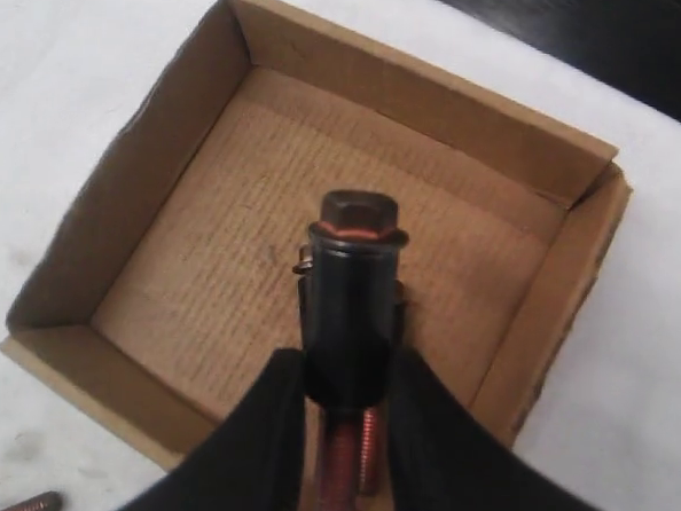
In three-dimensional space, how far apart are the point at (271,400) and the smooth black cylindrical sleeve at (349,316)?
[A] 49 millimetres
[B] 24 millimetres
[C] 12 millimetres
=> B
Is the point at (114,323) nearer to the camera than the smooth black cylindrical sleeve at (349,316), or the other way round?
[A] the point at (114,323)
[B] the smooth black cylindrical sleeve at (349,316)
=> B
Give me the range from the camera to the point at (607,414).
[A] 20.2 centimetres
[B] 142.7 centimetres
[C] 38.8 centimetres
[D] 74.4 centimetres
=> A
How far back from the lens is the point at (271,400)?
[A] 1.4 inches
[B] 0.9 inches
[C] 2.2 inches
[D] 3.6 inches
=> D
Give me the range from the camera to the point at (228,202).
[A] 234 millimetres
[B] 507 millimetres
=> A
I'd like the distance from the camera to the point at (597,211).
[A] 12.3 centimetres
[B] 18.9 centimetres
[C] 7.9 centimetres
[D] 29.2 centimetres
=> B
